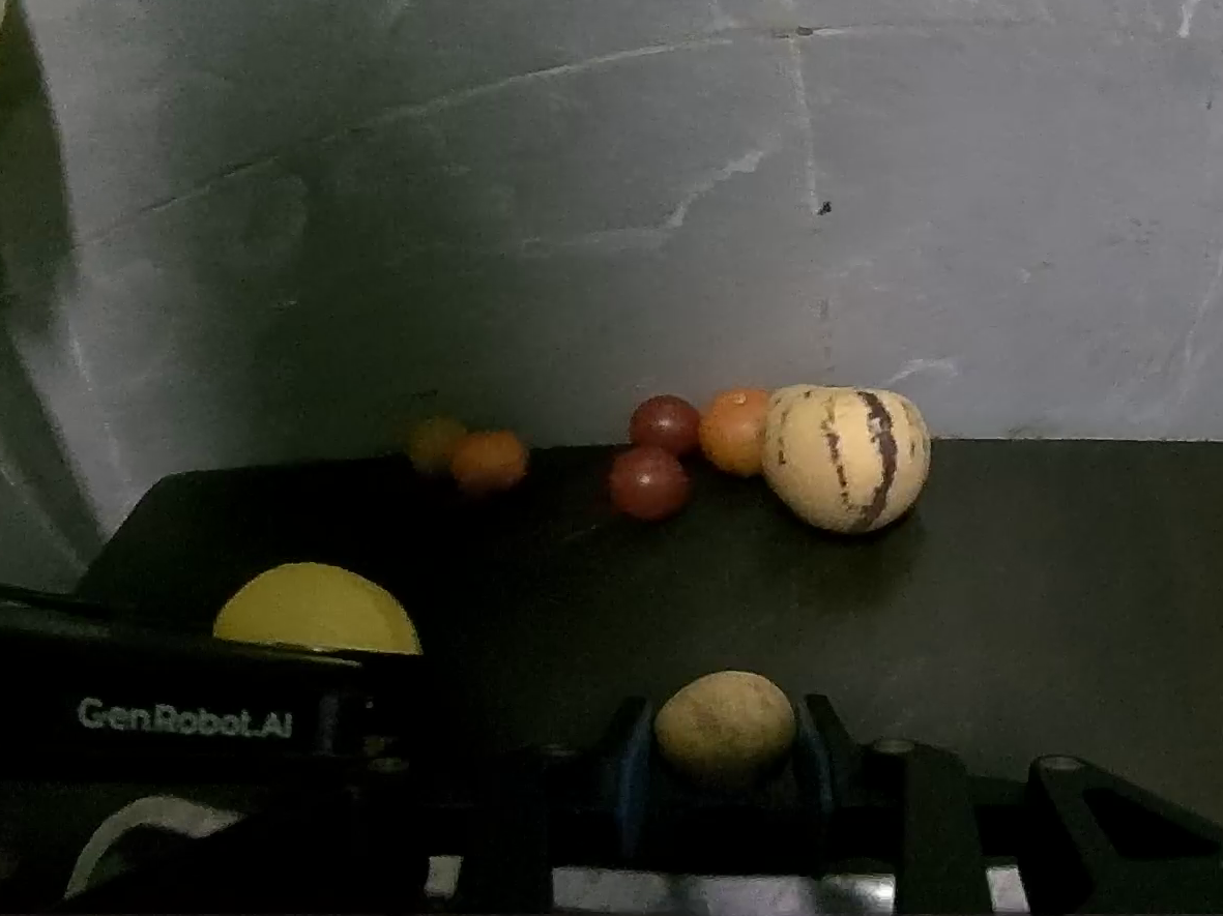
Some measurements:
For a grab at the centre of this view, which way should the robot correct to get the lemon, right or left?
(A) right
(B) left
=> (B) left
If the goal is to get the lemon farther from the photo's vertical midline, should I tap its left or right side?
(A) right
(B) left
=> (A) right
